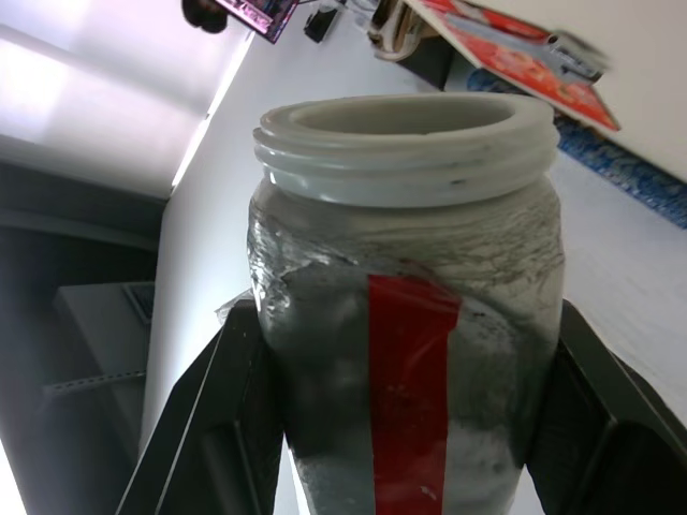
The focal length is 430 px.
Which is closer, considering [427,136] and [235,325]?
[427,136]

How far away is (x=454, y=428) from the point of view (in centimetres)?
6.4

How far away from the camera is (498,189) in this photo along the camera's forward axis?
56 millimetres

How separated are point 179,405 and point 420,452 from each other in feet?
0.122

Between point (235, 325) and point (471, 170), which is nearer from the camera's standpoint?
point (471, 170)

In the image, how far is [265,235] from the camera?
63 mm

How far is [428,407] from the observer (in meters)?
0.062

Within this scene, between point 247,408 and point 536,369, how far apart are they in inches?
1.71

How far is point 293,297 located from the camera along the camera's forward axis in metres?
0.062

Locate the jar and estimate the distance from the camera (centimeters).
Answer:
(408, 353), 5.9 centimeters

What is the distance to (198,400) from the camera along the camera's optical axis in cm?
6.2

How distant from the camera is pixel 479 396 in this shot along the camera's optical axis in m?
0.062

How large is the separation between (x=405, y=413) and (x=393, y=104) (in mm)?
52

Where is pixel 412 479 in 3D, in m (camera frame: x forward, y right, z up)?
(0.069, 0.012, -0.036)

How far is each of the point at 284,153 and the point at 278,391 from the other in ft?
0.130

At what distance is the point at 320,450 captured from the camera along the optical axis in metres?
0.073

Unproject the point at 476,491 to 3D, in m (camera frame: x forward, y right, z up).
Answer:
(0.072, 0.023, -0.040)
